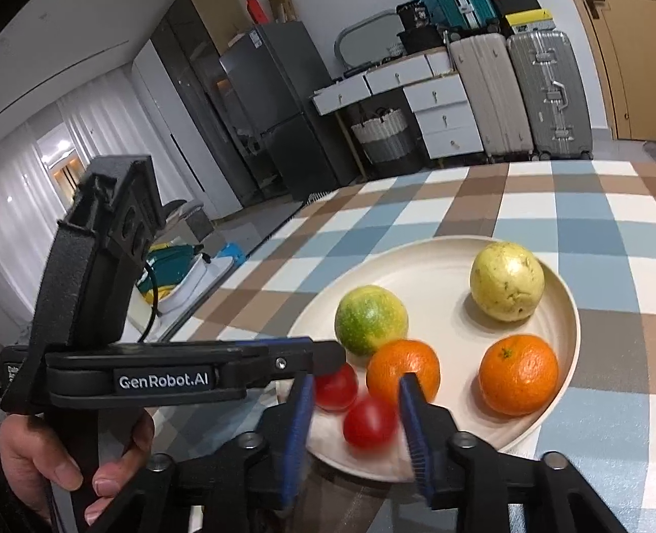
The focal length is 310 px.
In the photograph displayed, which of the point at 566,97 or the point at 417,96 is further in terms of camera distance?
the point at 417,96

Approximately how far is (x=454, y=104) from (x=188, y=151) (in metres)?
2.742

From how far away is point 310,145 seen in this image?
215.2 cm

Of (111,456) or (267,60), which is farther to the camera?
(267,60)

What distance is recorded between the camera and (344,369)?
6.98 inches

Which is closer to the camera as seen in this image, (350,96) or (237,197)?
(350,96)

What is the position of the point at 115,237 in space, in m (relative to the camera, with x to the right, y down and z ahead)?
(-0.092, -0.016, 0.112)

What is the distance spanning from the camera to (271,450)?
72 millimetres

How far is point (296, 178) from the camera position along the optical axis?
8.032 ft

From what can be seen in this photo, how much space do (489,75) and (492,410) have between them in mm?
1722

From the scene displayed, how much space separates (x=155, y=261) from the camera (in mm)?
856

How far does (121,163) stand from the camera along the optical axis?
0.109 meters

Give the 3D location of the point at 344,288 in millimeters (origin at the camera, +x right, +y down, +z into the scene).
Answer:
(15, 19, 265)

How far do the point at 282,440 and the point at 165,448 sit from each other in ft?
0.755

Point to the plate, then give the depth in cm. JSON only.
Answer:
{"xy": [447, 264], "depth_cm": 24.6}

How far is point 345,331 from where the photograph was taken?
18.7 centimetres

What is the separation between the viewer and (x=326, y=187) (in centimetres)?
235.0

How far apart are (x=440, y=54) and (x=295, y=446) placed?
1.886 meters
